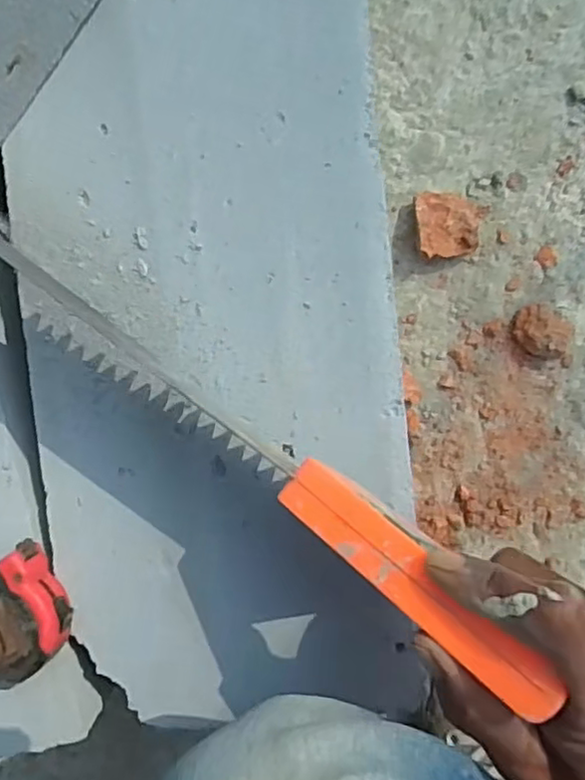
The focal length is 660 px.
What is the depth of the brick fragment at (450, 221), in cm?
47.4
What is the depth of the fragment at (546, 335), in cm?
47.8
